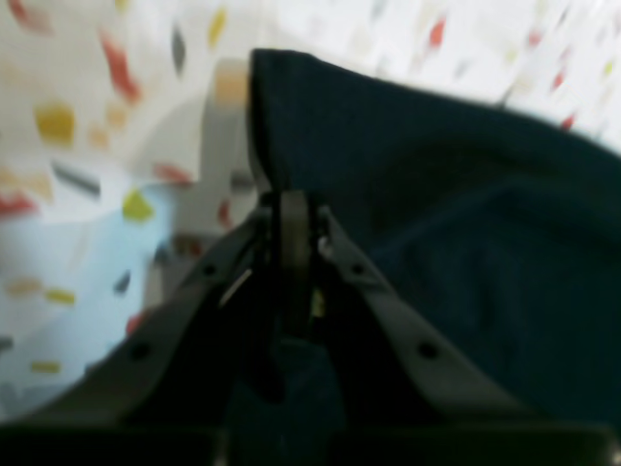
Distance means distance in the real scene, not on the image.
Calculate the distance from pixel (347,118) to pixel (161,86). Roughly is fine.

7 cm

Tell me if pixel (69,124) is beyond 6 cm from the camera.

yes

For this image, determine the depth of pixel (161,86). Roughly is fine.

12 cm

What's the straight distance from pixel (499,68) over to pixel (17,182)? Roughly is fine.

20 cm

